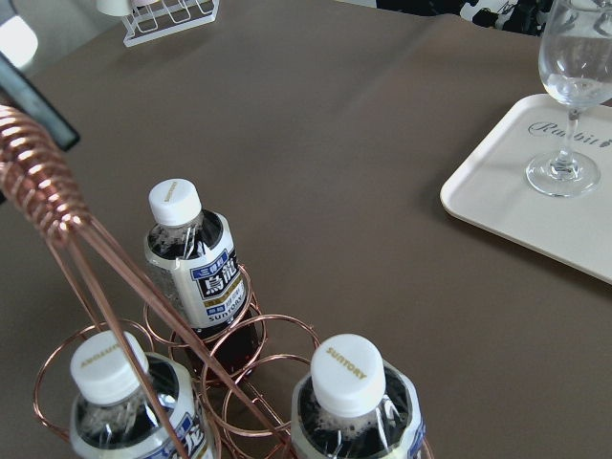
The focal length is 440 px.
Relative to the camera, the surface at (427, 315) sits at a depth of 417 mm.
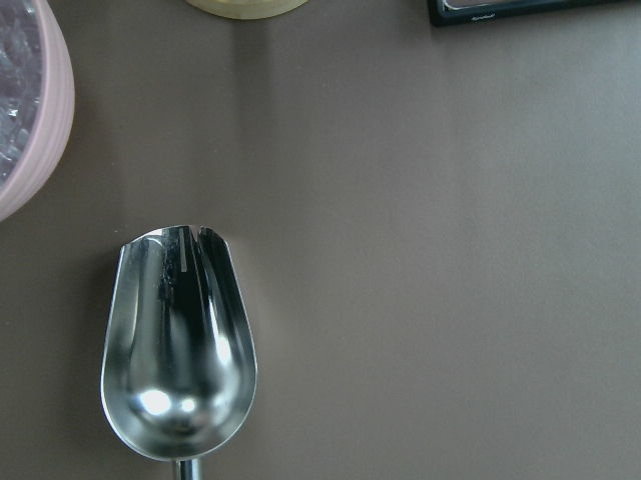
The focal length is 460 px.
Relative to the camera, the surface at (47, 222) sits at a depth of 322 mm.
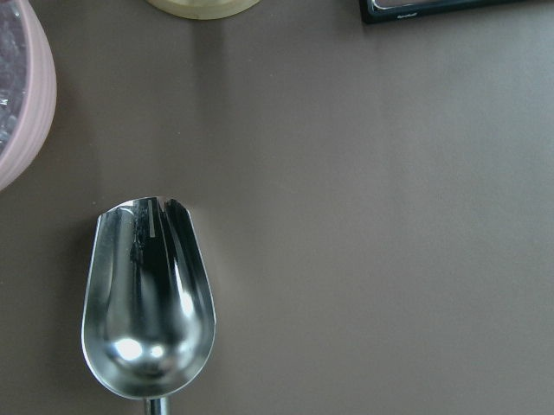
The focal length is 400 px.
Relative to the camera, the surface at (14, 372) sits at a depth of 326 mm.
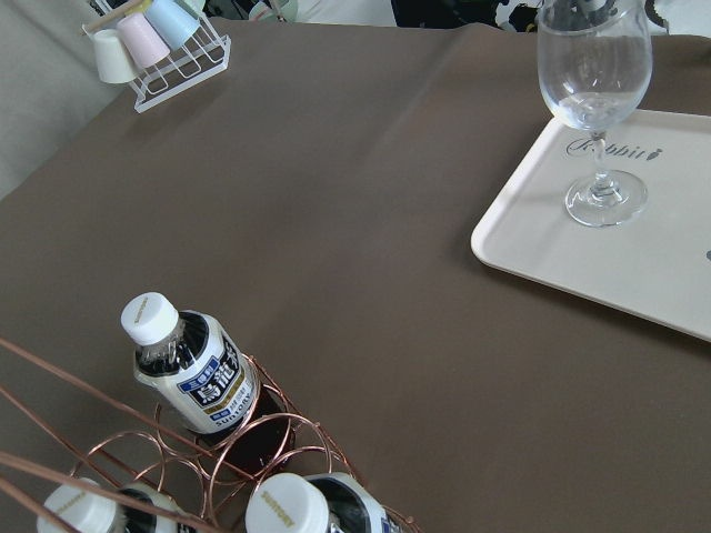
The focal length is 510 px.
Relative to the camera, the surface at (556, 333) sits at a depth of 431 mm.
